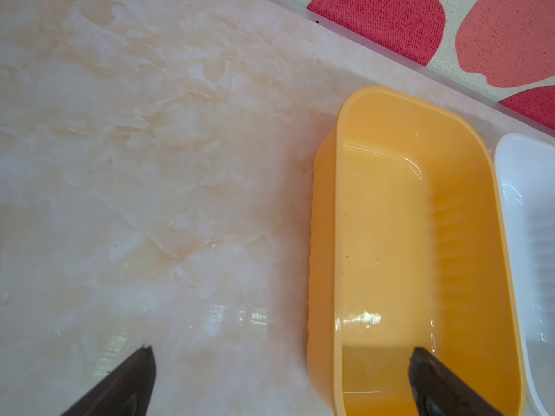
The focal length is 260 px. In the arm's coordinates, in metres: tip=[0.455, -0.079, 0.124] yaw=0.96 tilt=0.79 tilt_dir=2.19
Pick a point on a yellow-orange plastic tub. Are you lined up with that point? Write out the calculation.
Yellow-orange plastic tub: pixel (410, 276)
Where the gripper would land if it went straight down: (230, 323)
Gap right in the picture ≈ 0.170 m
Gap up in the picture ≈ 0.033 m
Picture right, in the arm's axes = (cos(yaw), sin(yaw)) = (cos(0.96), sin(0.96)) = (0.574, 0.819)
Picture up, in the arm's axes = (-sin(yaw), cos(yaw)) = (-0.819, 0.574)
Move = gap right * picture right + gap up * picture up = 0.170 * (0.574, 0.819) + 0.033 * (-0.819, 0.574) = (0.071, 0.158) m
Goal = tip + move = (0.455, -0.079) + (0.071, 0.158) = (0.526, 0.079) m
Distance to move = sqrt(0.071^2 + 0.158^2) = 0.173 m
Lined up (within 0.02 m)? 0.173 >= 0.02, so no
